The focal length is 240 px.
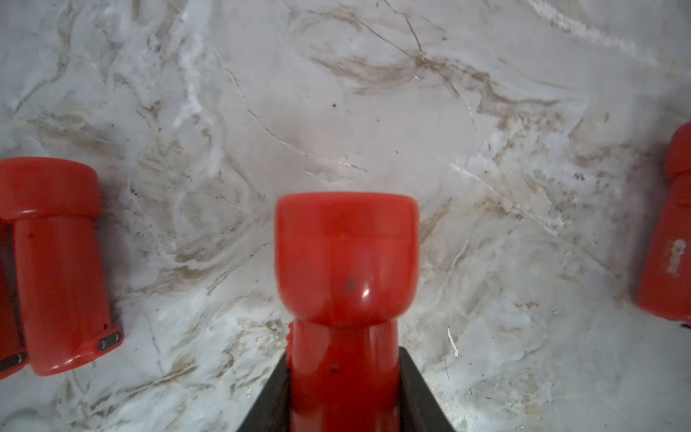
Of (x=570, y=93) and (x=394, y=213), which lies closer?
(x=394, y=213)

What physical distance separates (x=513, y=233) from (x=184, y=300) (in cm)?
24.0

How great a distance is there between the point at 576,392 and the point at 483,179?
0.488 feet

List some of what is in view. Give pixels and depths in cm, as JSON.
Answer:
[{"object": "held flashlight", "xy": [345, 254], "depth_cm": 6.2}, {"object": "desk", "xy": [486, 111], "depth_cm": 18.1}]

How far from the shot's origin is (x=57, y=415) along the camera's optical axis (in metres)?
0.17

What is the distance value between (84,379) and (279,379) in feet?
0.64

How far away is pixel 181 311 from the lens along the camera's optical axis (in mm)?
172

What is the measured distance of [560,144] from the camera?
178 millimetres

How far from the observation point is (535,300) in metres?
0.17

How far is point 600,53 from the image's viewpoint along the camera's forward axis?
0.602 feet

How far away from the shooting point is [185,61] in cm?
18.9

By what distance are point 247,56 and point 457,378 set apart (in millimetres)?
270

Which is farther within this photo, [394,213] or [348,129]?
[348,129]

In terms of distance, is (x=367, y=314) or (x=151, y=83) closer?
(x=367, y=314)

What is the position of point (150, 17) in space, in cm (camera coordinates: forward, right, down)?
(19.2, -15.1, -15.5)

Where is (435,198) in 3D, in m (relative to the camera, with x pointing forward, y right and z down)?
(0.176, 0.068, -0.018)

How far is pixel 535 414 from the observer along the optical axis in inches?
6.41

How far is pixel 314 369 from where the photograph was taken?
6.8 centimetres
